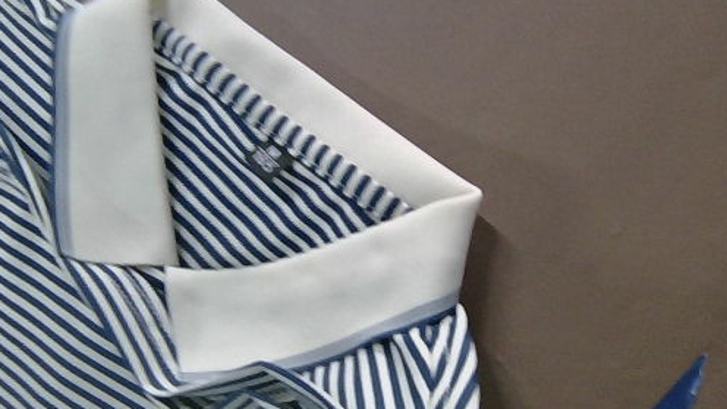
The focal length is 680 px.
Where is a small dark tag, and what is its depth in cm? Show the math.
Position in the image: (268, 160)
Opposite edges: (253, 171), (283, 149)
Apparent span = √((283 - 253)² + (171 - 149)²) = 37 px
True span ≈ 1.4 cm
Depth = focal length · true span / apparent span = 680 · 1.4 / 37 = 25.7 cm
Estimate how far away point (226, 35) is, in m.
0.261
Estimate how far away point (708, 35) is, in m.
0.254
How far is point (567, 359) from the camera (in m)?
0.261
